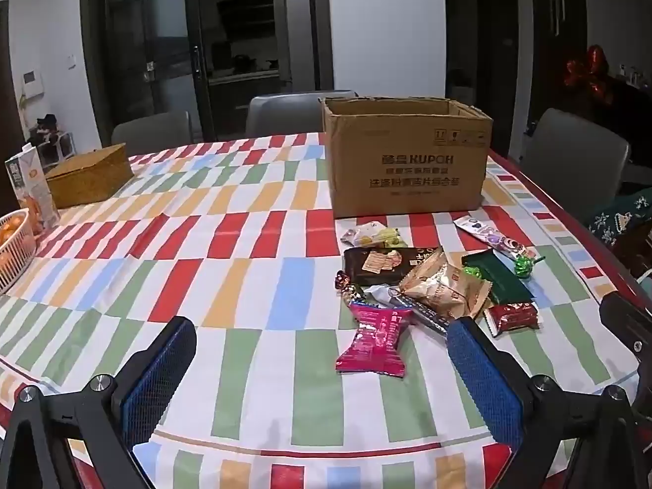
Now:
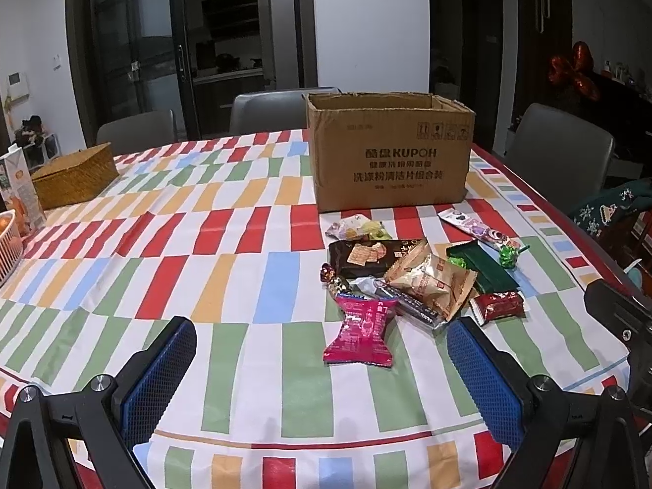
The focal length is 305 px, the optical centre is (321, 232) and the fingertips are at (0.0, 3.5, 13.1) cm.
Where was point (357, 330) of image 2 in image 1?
[371, 340]
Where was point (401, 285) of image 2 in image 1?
[415, 294]
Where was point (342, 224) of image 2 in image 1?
[358, 231]
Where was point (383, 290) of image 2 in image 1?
[398, 299]
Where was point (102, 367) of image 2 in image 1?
[113, 369]
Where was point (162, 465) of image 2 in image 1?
[171, 469]
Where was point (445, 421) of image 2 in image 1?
[455, 433]
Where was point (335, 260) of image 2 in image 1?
[350, 267]
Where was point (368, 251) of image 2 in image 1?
[384, 259]
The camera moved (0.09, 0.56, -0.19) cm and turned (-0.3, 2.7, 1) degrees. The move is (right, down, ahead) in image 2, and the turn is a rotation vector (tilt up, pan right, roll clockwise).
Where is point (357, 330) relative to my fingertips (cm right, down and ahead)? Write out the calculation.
Same point in image 1: (371, 340)
Lens distortion: small
With the camera's turn undone = (371, 340) rotated by (0.3, -2.7, -1) degrees = (358, 337)
Disparity in y = 337 − 330 = 7 px, too small to triangulate
Depth by eye ≈ 23.6 cm
Right of the camera ≈ 3.0 cm
Down from the camera ≈ 7.9 cm
From the fingertips = (right, down, depth) − fingertips = (3.0, 7.9, 23.6) − (0.0, 3.5, 13.1) = (3.0, 4.4, 10.5) cm
Would closing now pinch that exact spot? no
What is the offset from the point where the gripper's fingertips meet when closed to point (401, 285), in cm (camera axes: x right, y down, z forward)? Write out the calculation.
Same point in image 1: (415, 294)
Lens distortion: small
With the camera's turn undone = (415, 294) rotated by (0.3, -2.7, -1) degrees = (400, 290)
Disparity in y = 290 − 285 = 5 px, too small to triangulate
Depth by eye ≈ 28.4 cm
Right of the camera ≈ 7.7 cm
Down from the camera ≈ 5.1 cm
From the fingertips = (right, down, depth) − fingertips = (7.7, 5.1, 28.4) − (0.0, 3.5, 13.1) = (7.7, 1.6, 15.3) cm
Would closing now pinch that exact spot? no
